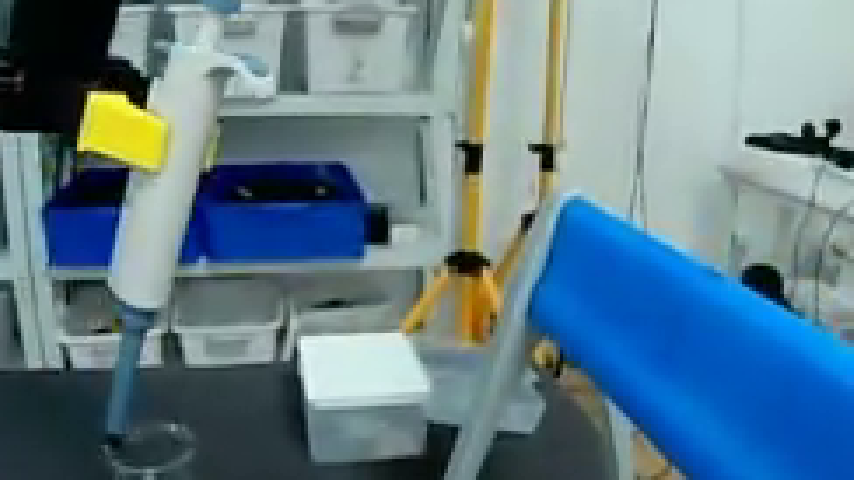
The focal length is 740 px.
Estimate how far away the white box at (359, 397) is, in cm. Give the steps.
Real size ≈ 10.2 cm
Edge pixels: (307, 401), (429, 394)
Apparent size = √((429 - 307)² + (401 - 394)²) = 122 px
Distance = focal length × real size / apparent size = 740 × 10.2 / 122 = 61.9 cm
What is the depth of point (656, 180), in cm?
271.3
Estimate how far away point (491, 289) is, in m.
1.93
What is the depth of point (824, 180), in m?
2.00
